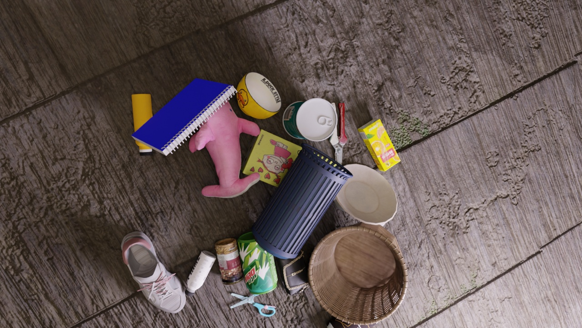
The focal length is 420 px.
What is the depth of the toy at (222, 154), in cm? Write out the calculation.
Opposite edges: (228, 101), (227, 198)
True size ~ 22.6 cm
Size in the image = sqrt((228 - 227)**2 + (198 - 101)**2) = 97 px
Distance = focal length * true size / size in the image = 420 * 22.6 / 97 = 97.9 cm
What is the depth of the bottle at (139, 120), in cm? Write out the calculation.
Opposite edges: (141, 93), (146, 155)
True size ~ 14.7 cm
Size in the image = sqrt((146 - 141)**2 + (155 - 93)**2) = 62 px
Distance = focal length * true size / size in the image = 420 * 14.7 / 62 = 99.6 cm
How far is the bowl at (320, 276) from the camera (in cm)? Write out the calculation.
Opposite edges: (319, 257), (319, 301)
True size ~ 11.8 cm
Size in the image = 301 - 257 = 44 px
Distance = focal length * true size / size in the image = 420 * 11.8 / 44 = 112.6 cm
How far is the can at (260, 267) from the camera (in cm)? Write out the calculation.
Opposite edges: (251, 232), (263, 294)
True size ~ 16.2 cm
Size in the image = sqrt((263 - 251)**2 + (294 - 232)**2) = 63 px
Distance = focal length * true size / size in the image = 420 * 16.2 / 63 = 108.0 cm
